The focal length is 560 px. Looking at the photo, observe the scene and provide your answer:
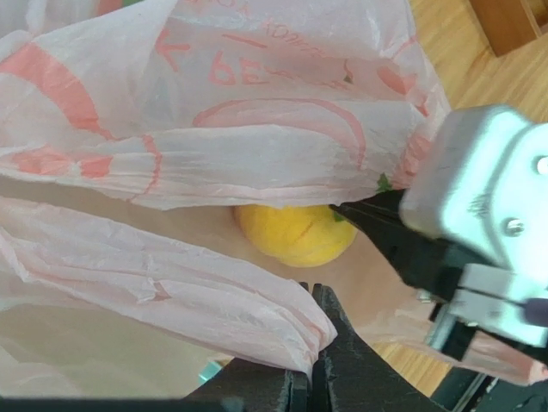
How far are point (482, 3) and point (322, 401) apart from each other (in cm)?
48.8

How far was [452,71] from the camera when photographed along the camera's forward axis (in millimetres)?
478

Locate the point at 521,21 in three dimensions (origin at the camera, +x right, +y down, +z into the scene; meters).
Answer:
(0.208, -0.155, 0.459)

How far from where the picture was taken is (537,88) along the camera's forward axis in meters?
0.51

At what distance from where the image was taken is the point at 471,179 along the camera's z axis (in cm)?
15.8

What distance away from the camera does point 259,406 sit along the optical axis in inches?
2.88

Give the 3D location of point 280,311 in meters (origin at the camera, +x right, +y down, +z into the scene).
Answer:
(0.001, 0.019, 0.101)

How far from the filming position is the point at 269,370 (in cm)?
9.0

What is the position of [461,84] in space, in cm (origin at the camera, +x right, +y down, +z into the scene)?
(16.4, -10.6, 48.0)

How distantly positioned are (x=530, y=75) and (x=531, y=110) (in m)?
0.03

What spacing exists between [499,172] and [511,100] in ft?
1.26

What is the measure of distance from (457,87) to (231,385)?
448 millimetres

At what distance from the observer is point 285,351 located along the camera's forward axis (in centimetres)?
9.4

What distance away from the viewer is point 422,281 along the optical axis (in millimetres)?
196

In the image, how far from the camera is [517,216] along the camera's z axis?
0.16m

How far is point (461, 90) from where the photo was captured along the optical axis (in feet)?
1.57
